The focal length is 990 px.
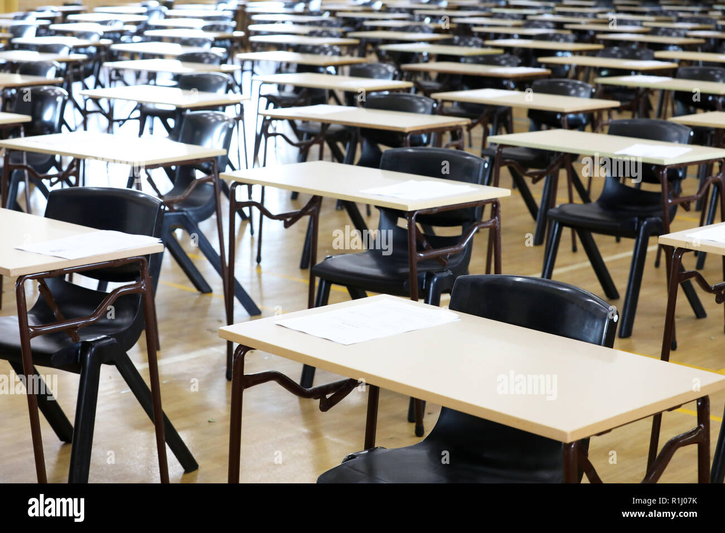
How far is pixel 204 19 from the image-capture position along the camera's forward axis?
12.7 m

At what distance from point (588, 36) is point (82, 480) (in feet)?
34.7

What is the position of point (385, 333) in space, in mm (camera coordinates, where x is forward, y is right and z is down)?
(2160, 49, 147)

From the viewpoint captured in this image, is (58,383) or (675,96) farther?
(675,96)

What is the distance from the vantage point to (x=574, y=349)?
2096mm

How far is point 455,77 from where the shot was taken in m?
7.93

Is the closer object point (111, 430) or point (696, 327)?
point (111, 430)

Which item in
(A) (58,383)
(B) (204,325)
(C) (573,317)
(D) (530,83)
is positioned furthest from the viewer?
(D) (530,83)

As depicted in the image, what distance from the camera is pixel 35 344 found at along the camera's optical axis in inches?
113

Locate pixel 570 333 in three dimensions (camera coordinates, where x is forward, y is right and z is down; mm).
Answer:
(2229, 467, 151)

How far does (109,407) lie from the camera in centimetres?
364

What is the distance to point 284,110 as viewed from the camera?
5426mm

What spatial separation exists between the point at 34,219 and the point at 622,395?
2.09m

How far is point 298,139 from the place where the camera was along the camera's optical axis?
272 inches

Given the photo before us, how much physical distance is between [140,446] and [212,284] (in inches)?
76.6

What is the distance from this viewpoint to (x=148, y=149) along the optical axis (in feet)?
14.2

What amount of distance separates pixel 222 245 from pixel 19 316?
179 cm

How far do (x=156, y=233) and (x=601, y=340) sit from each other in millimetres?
1527

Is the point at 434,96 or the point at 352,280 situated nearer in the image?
the point at 352,280

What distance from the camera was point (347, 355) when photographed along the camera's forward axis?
2.01 metres

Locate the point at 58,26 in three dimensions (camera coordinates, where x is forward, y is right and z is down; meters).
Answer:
(10.79, -3.31, -2.61)

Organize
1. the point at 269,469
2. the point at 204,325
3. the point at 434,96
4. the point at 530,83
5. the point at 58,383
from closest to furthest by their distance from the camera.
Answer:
the point at 269,469 < the point at 58,383 < the point at 204,325 < the point at 434,96 < the point at 530,83
